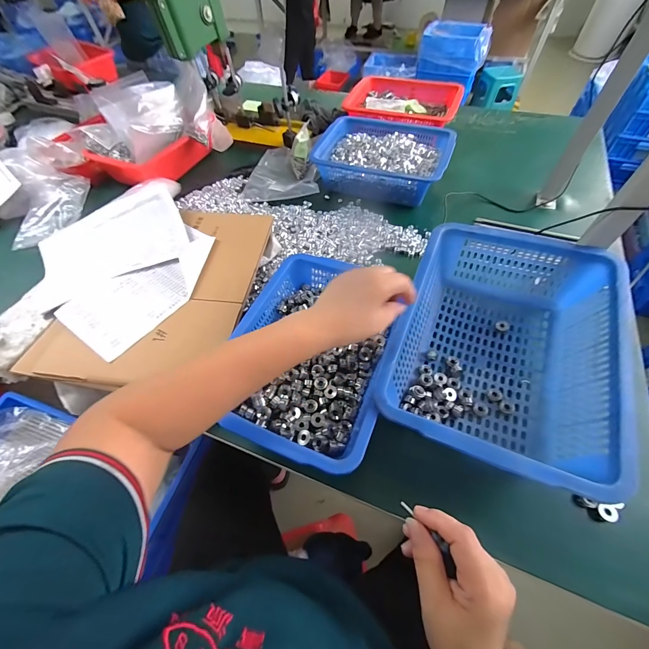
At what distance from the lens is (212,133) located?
0.91 metres

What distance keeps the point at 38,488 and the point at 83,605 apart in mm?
89

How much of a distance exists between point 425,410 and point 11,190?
109.4cm

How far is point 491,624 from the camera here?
0.23 metres

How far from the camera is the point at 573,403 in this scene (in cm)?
40.2

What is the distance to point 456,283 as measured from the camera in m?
0.57

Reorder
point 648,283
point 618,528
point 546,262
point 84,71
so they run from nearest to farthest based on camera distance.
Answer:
point 618,528 → point 546,262 → point 84,71 → point 648,283

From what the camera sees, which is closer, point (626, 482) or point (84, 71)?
point (626, 482)

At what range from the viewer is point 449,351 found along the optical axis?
523mm

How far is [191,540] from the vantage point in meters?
0.58

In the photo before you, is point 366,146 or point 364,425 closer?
point 364,425

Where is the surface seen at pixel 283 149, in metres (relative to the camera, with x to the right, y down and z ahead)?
(-0.116, -0.491, 0.862)

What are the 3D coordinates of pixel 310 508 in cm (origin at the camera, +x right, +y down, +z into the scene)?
(-4.7, 60.9, 101.4)

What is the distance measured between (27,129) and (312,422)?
1315mm

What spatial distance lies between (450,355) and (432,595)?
34.0 cm

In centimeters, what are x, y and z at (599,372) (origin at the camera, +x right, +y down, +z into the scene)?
(34.5, 6.0, 38.5)

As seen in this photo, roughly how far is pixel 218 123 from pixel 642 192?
974 mm

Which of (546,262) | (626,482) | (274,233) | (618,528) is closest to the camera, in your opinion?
(626,482)

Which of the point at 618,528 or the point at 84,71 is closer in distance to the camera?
the point at 618,528

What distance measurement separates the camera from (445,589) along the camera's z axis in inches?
9.78

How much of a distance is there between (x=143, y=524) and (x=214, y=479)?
0.46 meters

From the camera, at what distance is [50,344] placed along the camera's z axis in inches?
19.43

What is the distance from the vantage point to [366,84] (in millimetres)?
968
